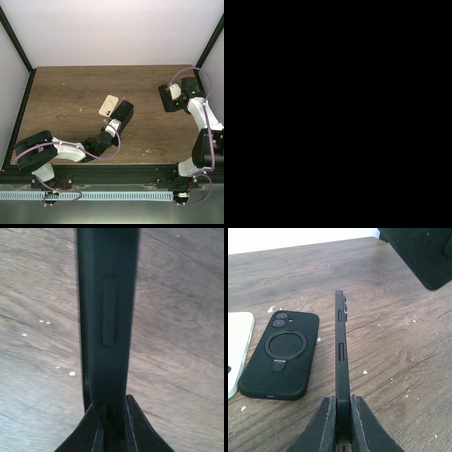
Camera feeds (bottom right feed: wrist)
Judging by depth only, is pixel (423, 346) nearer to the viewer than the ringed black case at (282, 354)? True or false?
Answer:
False.
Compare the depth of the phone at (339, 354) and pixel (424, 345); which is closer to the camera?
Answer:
phone at (339, 354)
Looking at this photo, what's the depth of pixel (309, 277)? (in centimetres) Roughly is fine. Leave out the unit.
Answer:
42
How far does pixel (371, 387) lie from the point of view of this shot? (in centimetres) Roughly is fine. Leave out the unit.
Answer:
22
